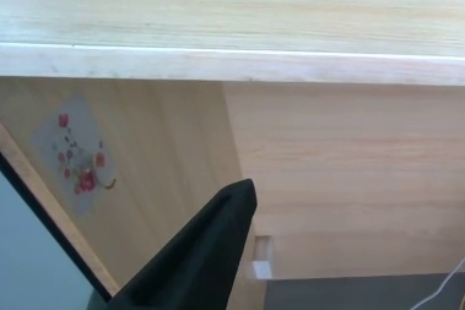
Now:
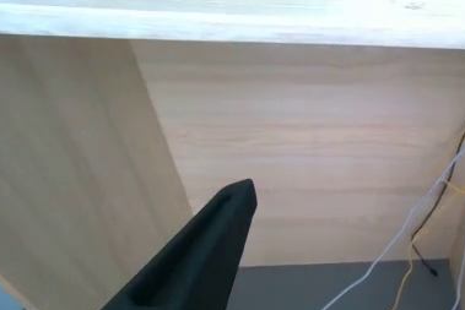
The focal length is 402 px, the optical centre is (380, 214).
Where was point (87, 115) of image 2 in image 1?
[190, 136]
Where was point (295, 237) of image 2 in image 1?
[353, 250]
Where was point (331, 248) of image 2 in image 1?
[388, 260]
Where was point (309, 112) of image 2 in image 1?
[390, 125]
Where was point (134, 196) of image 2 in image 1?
hidden
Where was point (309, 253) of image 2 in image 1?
[365, 265]
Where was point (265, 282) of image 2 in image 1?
[321, 296]
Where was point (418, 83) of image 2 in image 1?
out of view
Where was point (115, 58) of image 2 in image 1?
hidden
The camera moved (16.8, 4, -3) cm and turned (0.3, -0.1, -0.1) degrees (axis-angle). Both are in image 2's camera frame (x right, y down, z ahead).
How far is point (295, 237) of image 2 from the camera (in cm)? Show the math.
Match in image 1: (353, 250)
Lens distortion: small
Corrected for the turn = (353, 250) rotated by (-0.3, 0.1, 0.1) degrees = (354, 252)
Disparity in x = 354 - 295 = 59 px
Pixels from centre = 354 - 380 = -26 px
Depth = (focal length * move right - pixels from centre * move ahead) / disparity = (402 * 16.8 - (-26) * (-3)) / 59 = (6753.6 - 78) / 59 = 6675.6 / 59 = 113.1 cm
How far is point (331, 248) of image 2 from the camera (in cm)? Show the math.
Match in image 1: (388, 260)
Lens distortion: small
Corrected for the turn = (388, 260) rotated by (-0.3, 0.1, 0.1) degrees = (389, 262)
Disparity in x = 389 - 331 = 58 px
Pixels from centre = 389 - 380 = 9 px
Depth = (focal length * move right - pixels from centre * move ahead) / disparity = (402 * 16.8 - 9 * (-3)) / 58 = (6753.6 - (-27)) / 58 = 6780.6 / 58 = 116.9 cm
